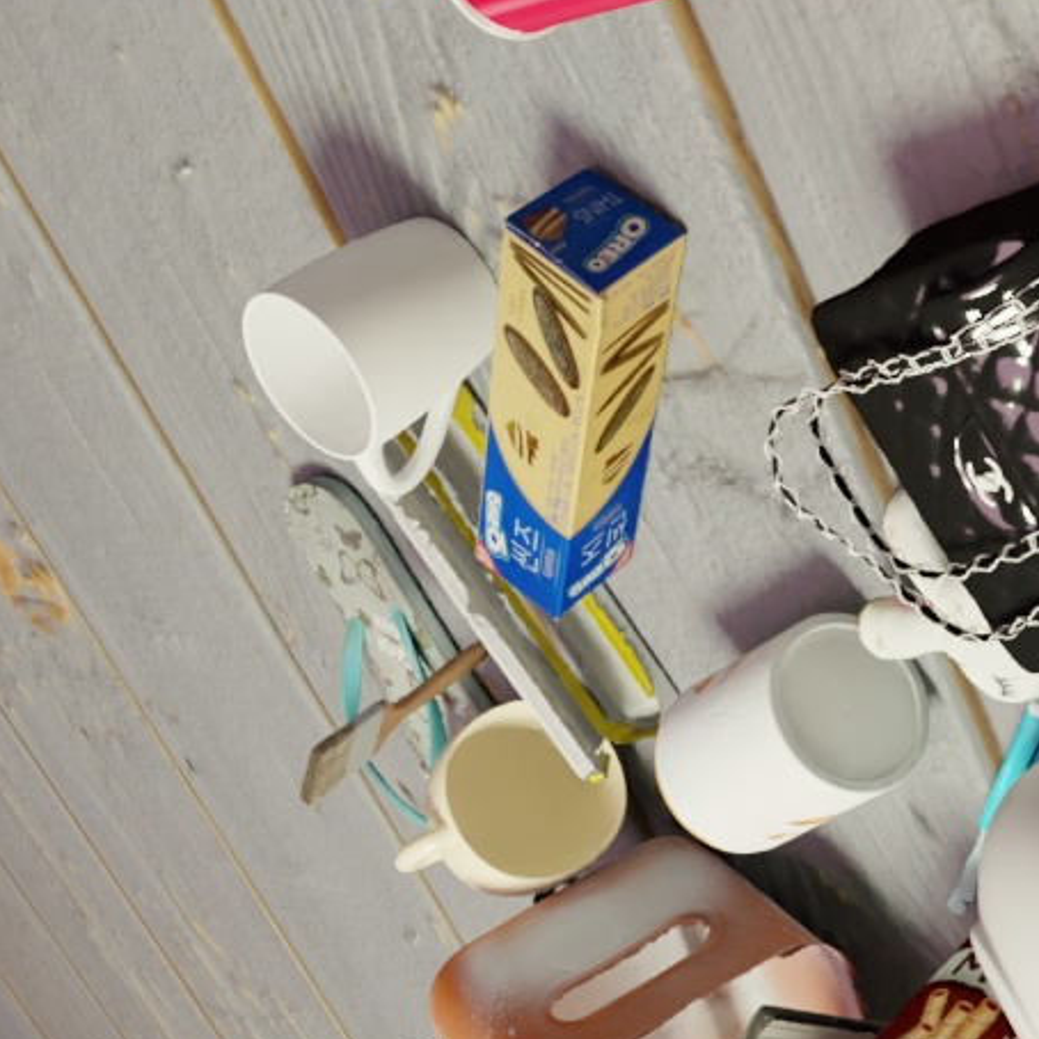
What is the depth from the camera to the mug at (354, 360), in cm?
93.5
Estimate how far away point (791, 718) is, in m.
0.875
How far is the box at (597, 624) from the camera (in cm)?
102.3
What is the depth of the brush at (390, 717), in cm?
106.3
